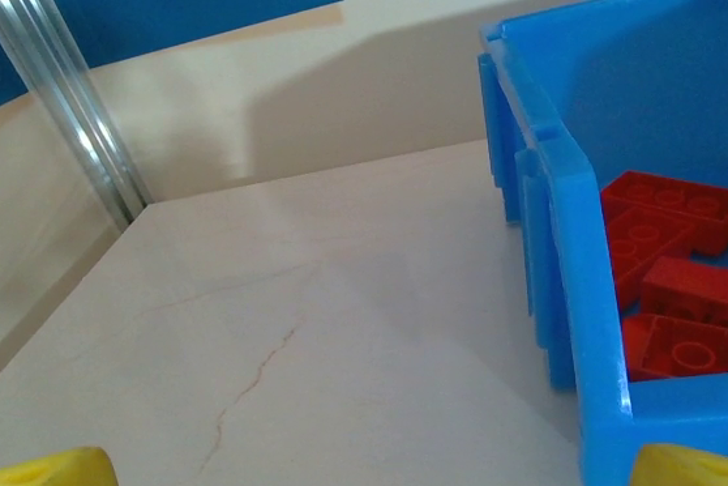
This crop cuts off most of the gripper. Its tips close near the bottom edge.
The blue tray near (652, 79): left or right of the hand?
right

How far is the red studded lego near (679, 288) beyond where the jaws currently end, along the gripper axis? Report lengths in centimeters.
11.3 centimeters

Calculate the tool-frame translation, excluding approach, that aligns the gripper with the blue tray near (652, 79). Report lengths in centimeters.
right: 16.3 centimeters, up: 5.0 centimeters

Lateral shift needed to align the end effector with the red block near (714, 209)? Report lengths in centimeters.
right: 17.2 centimeters

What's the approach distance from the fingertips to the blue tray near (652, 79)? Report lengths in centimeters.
24.4 centimeters

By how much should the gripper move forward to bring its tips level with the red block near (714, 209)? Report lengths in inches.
6.9 inches

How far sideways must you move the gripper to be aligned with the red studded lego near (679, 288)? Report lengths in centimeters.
right: 12.4 centimeters

